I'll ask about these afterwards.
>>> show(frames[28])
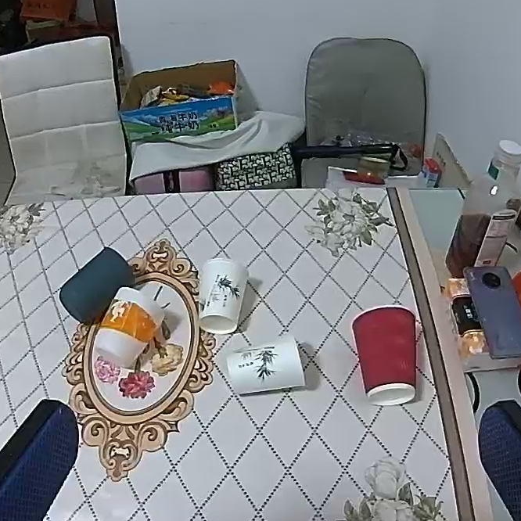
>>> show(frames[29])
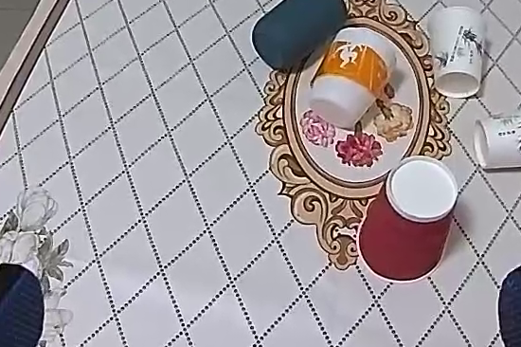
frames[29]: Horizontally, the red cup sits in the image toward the right.
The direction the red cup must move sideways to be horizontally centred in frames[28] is left.
